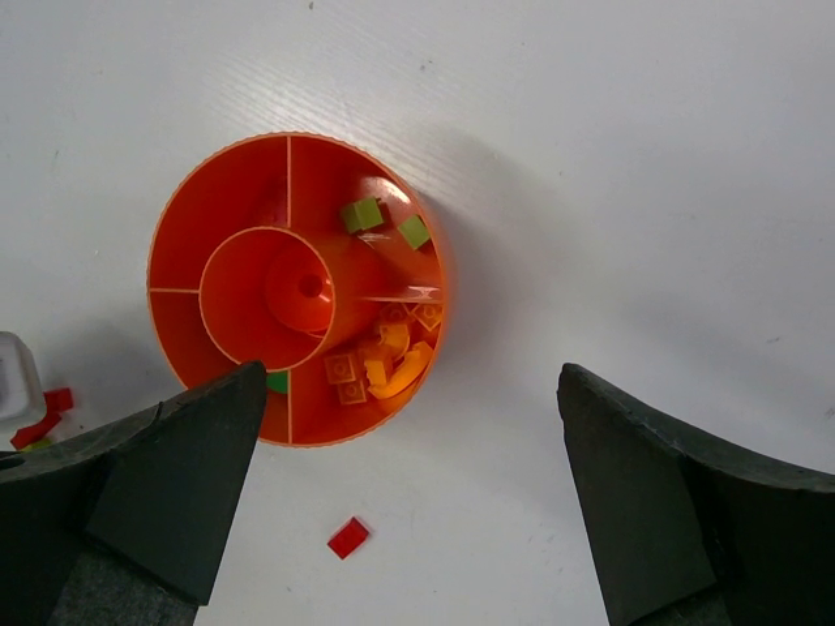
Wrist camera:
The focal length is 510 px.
Scrolling through this picture from its upper end, which of the red lego at x=352, y=535 or the central cup do you come across first?
Answer: The central cup
Numbering them 1 and 2 from the left in this photo, which gets number 1, the green brick at x=412, y=228 or the central cup?
Answer: The central cup
If the green brick at x=412, y=228 rolls and bumps the central cup, does the central cup get pushed left or right as the camera sees it?
Answer: Left
